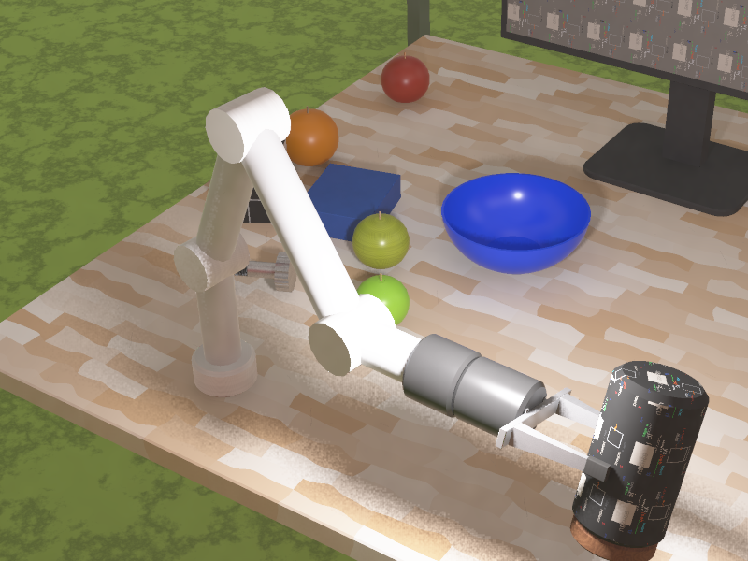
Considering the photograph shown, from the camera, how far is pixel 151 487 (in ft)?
7.553

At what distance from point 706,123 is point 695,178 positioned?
73 mm

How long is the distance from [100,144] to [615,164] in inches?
75.08

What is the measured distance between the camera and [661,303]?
151.6 cm

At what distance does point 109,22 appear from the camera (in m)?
3.997

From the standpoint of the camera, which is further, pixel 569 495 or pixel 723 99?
pixel 723 99

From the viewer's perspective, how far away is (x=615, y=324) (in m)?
1.484

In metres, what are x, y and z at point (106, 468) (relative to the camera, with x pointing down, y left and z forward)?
(0.341, 0.485, 2.345)

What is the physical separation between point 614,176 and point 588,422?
724 mm

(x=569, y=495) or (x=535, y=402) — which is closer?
(x=535, y=402)

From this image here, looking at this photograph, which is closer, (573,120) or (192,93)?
(573,120)

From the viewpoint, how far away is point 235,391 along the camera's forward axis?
1390 mm

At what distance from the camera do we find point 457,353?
3.526 ft

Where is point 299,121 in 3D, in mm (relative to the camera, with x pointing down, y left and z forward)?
(-216, 101, 1760)

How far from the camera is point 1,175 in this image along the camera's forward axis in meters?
3.236

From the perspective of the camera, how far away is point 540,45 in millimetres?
1795

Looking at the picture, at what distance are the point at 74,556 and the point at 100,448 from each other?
269 mm
